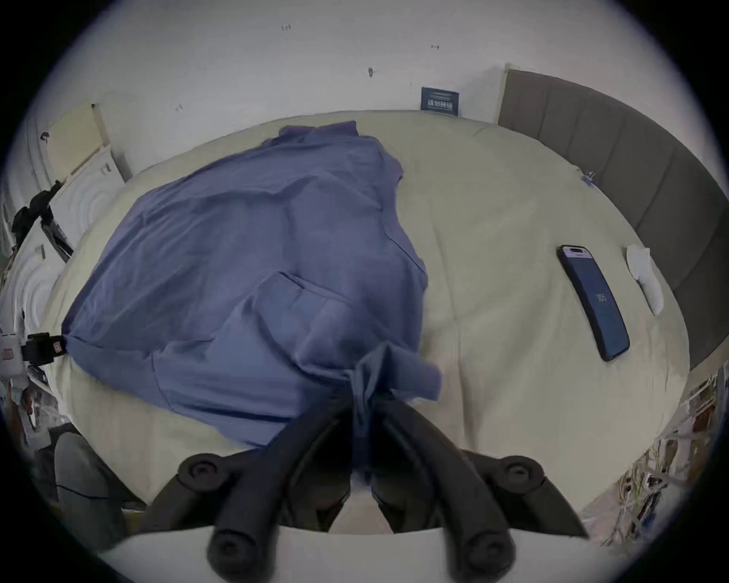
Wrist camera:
From the camera, how far is the spot at pixel (x=207, y=235)?
A. 44 centimeters B. 21 centimeters C. 30 centimeters D. 64 centimeters
=> B. 21 centimeters
What depth would a depth sensor at the camera report for the spot at pixel (x=400, y=216)?
A. 46 centimeters B. 22 centimeters
=> B. 22 centimeters
Is the spot at pixel (x=389, y=285) or the spot at pixel (x=496, y=175) the nearer one?
A. the spot at pixel (x=496, y=175) B. the spot at pixel (x=389, y=285)
=> B. the spot at pixel (x=389, y=285)
From where the camera stands, is the spot at pixel (x=273, y=133) or the spot at pixel (x=188, y=335) closer?
A. the spot at pixel (x=188, y=335) B. the spot at pixel (x=273, y=133)
=> A. the spot at pixel (x=188, y=335)
So is the spot at pixel (x=407, y=229) further from the camera than 40 centimeters, would you say?
A. Yes B. No
=> B. No
What is the Euclidean distance between the spot at pixel (x=400, y=216) and the spot at pixel (x=273, y=133)?
A. 59 centimeters B. 27 centimeters
=> A. 59 centimeters
How far is it from the spot at pixel (x=407, y=229) over to the spot at pixel (x=188, y=335)?
A. 6 centimeters B. 23 centimeters C. 12 centimeters
=> B. 23 centimeters
